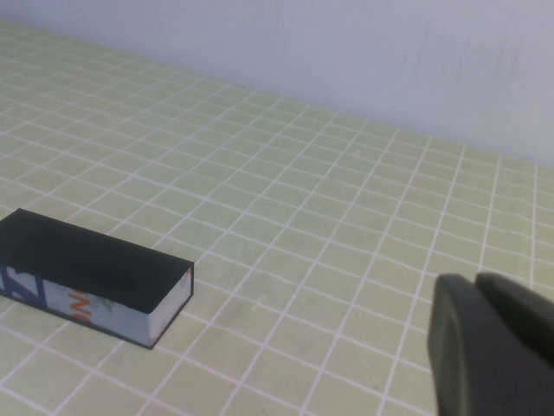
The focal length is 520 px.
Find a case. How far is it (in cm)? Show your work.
Location: (87, 264)
Endpoints: (76, 322), (103, 234)
Size in pixels = √((103 - 76)² + (322 - 234)²) = 92 px
True size ≈ 7.6 cm
Depth = focal length · true size / size in pixels = 520 · 7.6 / 92 = 43.0 cm
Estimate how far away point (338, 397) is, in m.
0.382
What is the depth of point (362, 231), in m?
0.561
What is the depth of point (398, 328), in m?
0.447
